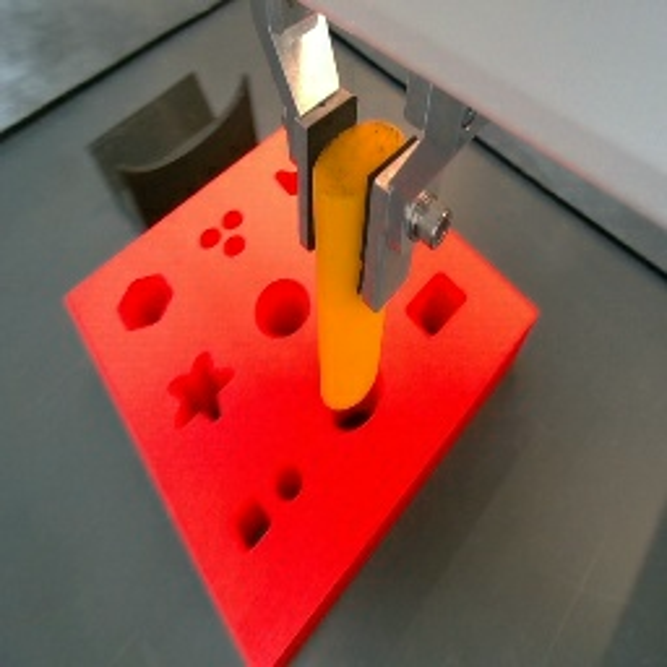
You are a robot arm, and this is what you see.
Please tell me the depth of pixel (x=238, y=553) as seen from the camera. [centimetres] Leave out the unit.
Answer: 20.8
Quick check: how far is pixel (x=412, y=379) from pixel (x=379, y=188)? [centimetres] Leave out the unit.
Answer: 14.6
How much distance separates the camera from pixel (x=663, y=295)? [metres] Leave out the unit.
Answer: 0.321
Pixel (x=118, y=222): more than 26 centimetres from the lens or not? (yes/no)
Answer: yes
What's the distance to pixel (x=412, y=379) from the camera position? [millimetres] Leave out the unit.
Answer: 245
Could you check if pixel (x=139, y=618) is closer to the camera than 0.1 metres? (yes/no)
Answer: no
